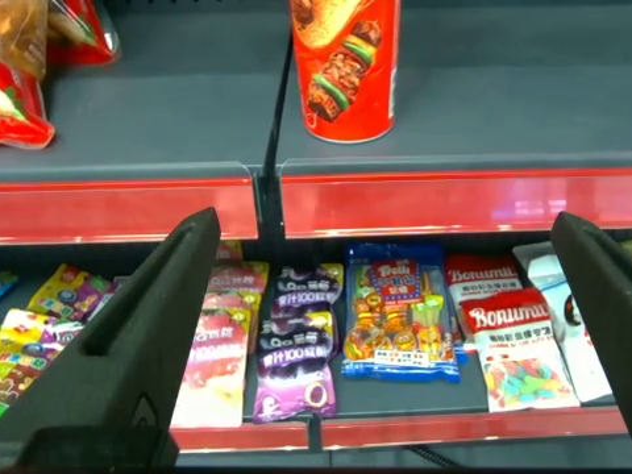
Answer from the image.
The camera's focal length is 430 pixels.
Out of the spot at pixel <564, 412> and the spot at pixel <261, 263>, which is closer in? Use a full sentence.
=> Depth-wise, of the spot at pixel <564, 412> and the spot at pixel <261, 263>, the nearer is the spot at pixel <564, 412>.
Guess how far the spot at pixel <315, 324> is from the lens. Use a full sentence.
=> From the lens, the spot at pixel <315, 324> is about 0.646m away.
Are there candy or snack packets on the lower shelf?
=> Yes, there are several.
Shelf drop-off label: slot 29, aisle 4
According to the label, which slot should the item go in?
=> The item should go in slot 29.
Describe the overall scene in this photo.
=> Two dark store-style shelves with red front edges hold packaged snacks. The upper one has a red cylindrical container and some red packages at the left, while the lower one has a row of colorful bags. Two dark gripper fingers reach in from the sides of the view.
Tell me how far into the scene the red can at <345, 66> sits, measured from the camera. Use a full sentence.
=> Along the camera's viewing axis, the red can at <345, 66> is 0.258m out.
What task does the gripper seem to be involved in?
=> It seems to be picking or placing packaged snacks on a store-style shelf.
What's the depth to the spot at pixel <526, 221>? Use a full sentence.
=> Measured from the camera, the spot at pixel <526, 221> is 0.269m away.
